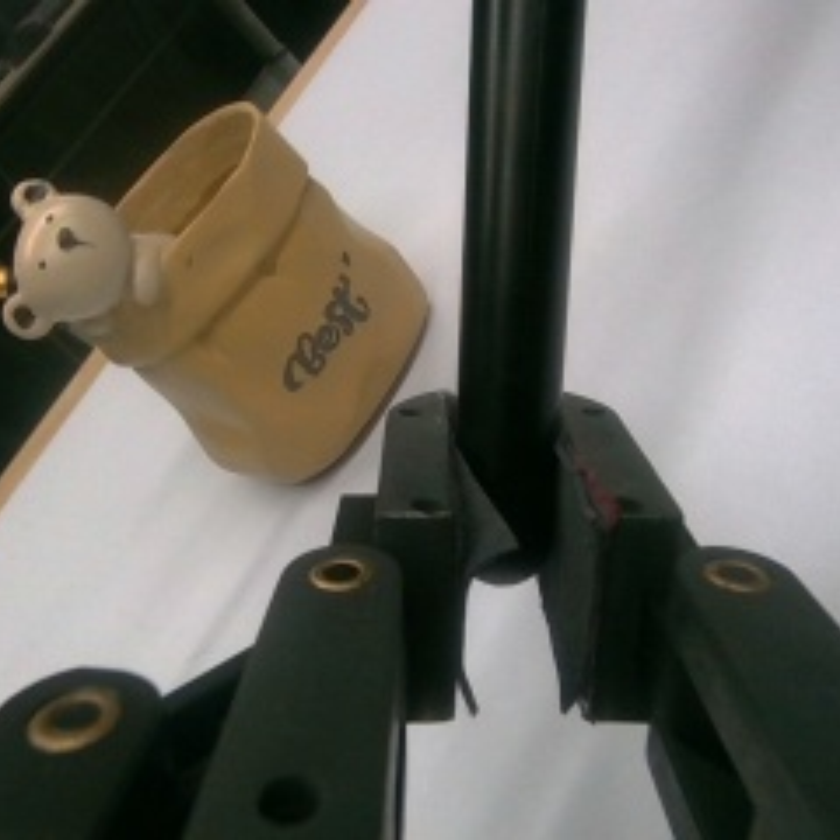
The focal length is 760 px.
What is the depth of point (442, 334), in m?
0.228
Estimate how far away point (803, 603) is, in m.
0.066
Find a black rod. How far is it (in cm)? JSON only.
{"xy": [505, 61], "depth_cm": 8.6}
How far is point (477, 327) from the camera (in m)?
0.093
